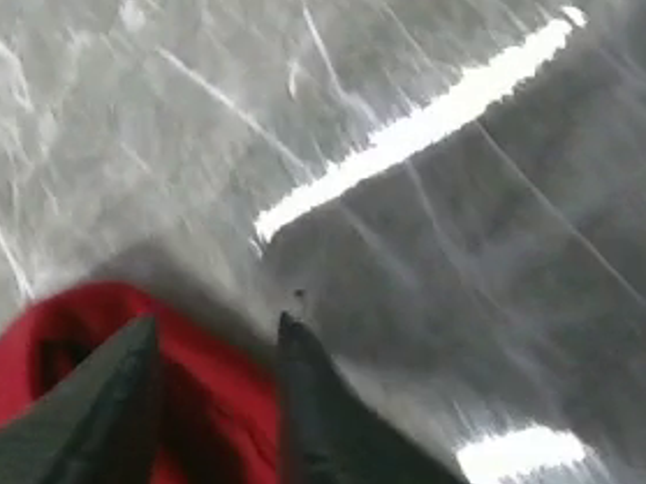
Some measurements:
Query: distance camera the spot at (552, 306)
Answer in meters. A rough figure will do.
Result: 0.13 m
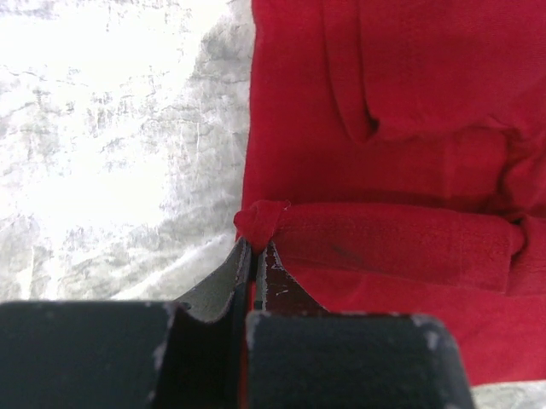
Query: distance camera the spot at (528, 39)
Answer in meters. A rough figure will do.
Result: 0.14 m
